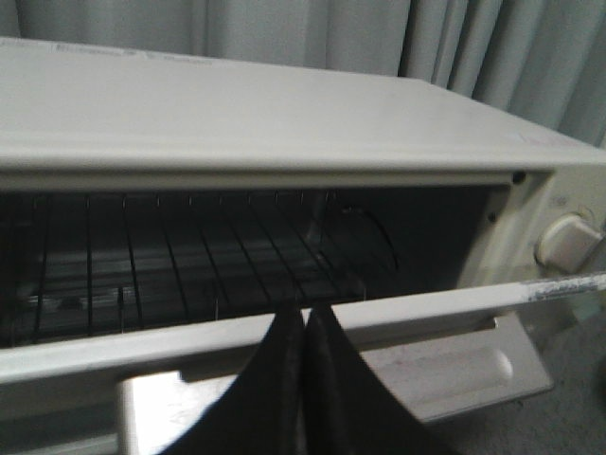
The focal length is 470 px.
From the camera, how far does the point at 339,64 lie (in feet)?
1.685

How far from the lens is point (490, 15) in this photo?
1.775ft

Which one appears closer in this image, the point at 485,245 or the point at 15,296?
the point at 485,245

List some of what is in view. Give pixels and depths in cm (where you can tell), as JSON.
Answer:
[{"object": "oven", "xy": [283, 113]}, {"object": "door handle", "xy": [454, 371], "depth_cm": 20.4}]

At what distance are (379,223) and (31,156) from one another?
0.269 meters

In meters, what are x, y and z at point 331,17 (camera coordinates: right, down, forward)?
(0.029, -0.195, 0.479)

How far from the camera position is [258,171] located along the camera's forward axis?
0.690ft

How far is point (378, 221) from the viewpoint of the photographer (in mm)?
386

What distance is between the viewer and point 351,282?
419mm

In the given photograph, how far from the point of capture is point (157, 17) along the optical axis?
17.36 inches

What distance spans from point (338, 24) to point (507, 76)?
0.244 m

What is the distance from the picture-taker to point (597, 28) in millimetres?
609

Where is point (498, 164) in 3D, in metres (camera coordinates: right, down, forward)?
(0.104, -0.023, 0.250)

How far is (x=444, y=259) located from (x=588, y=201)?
93mm

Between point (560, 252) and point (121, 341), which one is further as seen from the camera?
point (560, 252)

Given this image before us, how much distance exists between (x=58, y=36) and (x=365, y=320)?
395mm

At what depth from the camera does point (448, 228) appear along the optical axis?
313 millimetres

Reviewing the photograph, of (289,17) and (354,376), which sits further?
(289,17)
